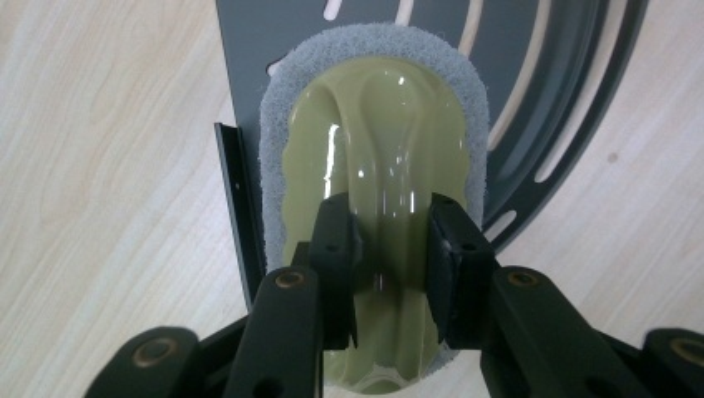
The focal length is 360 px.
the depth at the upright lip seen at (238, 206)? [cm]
18.9cm
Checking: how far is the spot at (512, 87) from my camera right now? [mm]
215mm
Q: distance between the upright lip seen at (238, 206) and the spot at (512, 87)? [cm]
17.3cm
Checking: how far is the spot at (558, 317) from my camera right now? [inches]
2.4in
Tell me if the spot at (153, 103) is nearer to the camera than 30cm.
yes
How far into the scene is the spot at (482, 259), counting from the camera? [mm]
75mm
